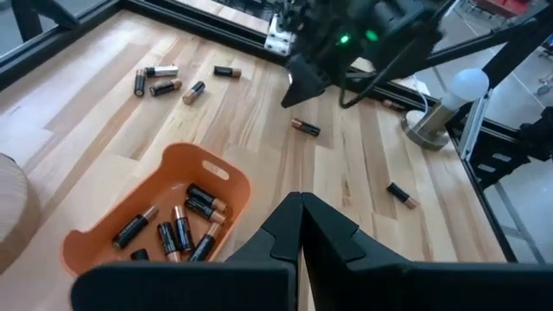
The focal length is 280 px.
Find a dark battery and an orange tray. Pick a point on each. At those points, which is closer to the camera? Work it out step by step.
Dark battery: at (169, 85), depth ≈ 42.2 cm
Orange tray: at (191, 165), depth ≈ 30.7 cm
Comparison: 30.7 < 42.2
Answer: orange tray
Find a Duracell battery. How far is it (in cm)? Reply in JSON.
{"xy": [139, 221], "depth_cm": 27.3}
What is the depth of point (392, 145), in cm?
52.0
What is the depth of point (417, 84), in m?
0.73
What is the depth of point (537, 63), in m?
4.73
